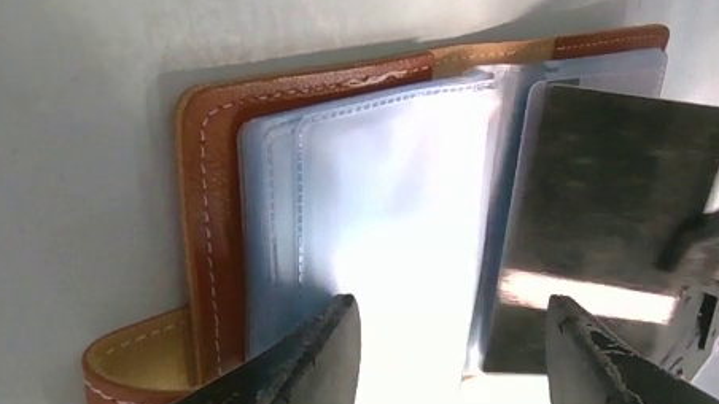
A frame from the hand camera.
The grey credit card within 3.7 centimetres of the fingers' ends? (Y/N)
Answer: N.
